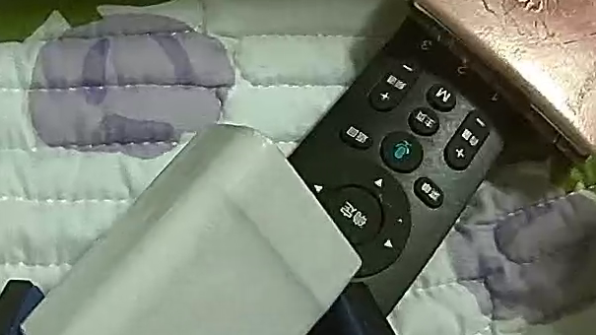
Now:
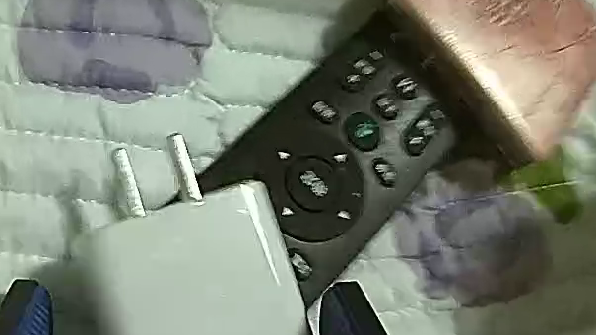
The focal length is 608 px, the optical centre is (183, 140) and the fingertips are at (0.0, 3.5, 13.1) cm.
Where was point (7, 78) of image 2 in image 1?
[23, 145]
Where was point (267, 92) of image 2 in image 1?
[298, 124]
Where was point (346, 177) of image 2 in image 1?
[388, 203]
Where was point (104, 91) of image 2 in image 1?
[125, 147]
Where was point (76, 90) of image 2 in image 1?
[95, 149]
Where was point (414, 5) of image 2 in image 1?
[440, 6]
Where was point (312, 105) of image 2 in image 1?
[345, 131]
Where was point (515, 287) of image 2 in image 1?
[587, 295]
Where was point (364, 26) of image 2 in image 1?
[393, 37]
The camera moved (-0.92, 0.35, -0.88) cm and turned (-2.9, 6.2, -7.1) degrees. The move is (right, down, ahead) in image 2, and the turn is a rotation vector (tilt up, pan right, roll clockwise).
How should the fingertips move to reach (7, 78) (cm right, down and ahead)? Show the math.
Same point in image 1: (23, 145)
Lens distortion: small
Corrected for the turn = (23, 145) rotated by (2.9, -6.2, 7.1) degrees = (-47, 89)
Parallax in x = -47 - 7 = -54 px
Pixels from centre = -47 - 183 = -230 px
Depth = (focal length * move right - pixels from centre * move ahead) / parallax = (608 * (-0.92) - (-230) * (-0.88)) / (-54) = (-559.36 - 202.4) / (-54) = -761.76 / (-54) = 14.1 cm
Right of the camera = (x - centre x) * depth / focal length = (7 - 183) * 14.1 / 608 = -4.1 cm
Down from the camera = (y - centre y) * depth / focal length = (78 - 140) * 14.1 / 608 = -1.4 cm
Offset = (right, down, depth) - fingertips = (-4.1, -1.4, 14.1) - (0.0, 3.5, 13.1) = (-4.1, -4.9, 1.0) cm
Between the fingers? no
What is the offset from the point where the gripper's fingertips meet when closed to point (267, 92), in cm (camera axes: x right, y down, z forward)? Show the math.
Same point in image 1: (298, 124)
Lens distortion: small
Corrected for the turn = (298, 124) rotated by (2.9, -6.2, 7.1) degrees = (234, 104)
Parallax in x = 234 - 267 = -33 px
Pixels from centre = 234 - 183 = 51 px
Depth = (focal length * move right - pixels from centre * move ahead) / parallax = (608 * (-0.92) - 51 * (-0.88)) / (-33) = (-559.36 - (-44.88)) / (-33) = -514.48 / (-33) = 15.6 cm
Right of the camera = (x - centre x) * depth / focal length = (267 - 183) * 15.6 / 608 = 2.2 cm
Down from the camera = (y - centre y) * depth / focal length = (92 - 140) * 15.6 / 608 = -1.2 cm
Offset = (right, down, depth) - fingertips = (2.2, -1.2, 15.6) - (0.0, 3.5, 13.1) = (2.2, -4.7, 2.5) cm
Between the fingers? no
